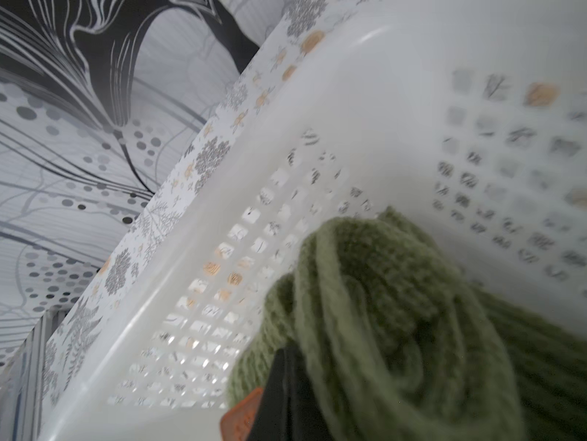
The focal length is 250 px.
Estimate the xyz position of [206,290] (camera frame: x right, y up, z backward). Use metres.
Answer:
(-0.044, -0.033, -0.123)

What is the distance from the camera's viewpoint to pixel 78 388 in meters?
0.116

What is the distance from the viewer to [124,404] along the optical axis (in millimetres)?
127

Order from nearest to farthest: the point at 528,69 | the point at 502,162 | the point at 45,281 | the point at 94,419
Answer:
the point at 528,69 < the point at 502,162 < the point at 94,419 < the point at 45,281

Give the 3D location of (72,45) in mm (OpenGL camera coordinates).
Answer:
(-260, 192, -283)

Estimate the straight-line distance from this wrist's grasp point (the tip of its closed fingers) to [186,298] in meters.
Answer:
0.058

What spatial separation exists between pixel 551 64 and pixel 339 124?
65 millimetres

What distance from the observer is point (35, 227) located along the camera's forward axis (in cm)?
36.6

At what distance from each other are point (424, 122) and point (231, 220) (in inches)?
3.62

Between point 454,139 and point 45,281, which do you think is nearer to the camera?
point 454,139

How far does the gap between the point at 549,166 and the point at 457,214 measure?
53 mm

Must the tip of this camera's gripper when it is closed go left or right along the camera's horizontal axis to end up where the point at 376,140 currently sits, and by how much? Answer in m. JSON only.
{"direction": "right", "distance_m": 0.042}

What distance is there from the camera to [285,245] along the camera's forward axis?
0.137 meters

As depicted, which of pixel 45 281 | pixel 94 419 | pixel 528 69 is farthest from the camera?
pixel 45 281

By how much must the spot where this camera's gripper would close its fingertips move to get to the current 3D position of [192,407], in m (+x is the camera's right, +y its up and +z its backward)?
(-0.065, -0.064, -0.066)

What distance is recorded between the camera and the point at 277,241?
0.133 m

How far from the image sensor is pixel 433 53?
3.26 inches

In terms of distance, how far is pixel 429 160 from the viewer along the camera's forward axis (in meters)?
0.120

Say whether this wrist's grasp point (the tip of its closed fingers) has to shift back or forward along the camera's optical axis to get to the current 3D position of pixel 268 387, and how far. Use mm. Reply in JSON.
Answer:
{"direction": "back", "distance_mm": 22}

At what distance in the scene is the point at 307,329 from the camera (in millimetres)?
82

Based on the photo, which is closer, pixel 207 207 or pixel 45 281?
pixel 207 207

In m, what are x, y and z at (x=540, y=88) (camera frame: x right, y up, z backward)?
(0.067, 0.033, -0.068)

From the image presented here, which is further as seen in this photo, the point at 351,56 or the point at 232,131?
the point at 232,131

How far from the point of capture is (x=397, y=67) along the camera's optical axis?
93 mm

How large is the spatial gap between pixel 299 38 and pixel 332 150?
0.245 m

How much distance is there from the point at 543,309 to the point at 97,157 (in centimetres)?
49.1

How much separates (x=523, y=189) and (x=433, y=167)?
0.036 meters
